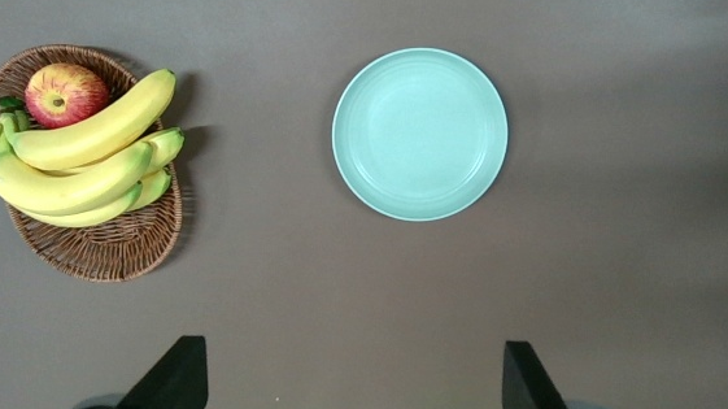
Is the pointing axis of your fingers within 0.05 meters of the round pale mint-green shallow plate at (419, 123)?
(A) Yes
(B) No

B

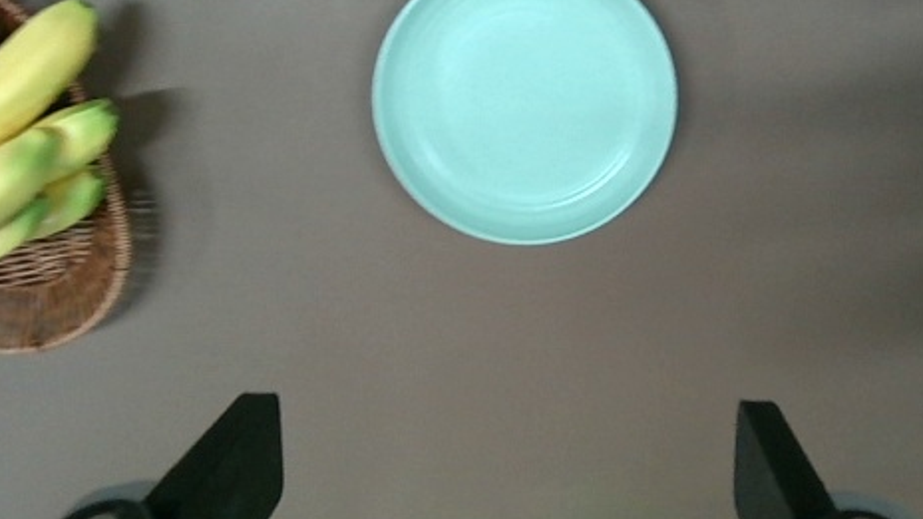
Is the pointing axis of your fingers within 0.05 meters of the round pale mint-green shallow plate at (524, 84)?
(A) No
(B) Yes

A

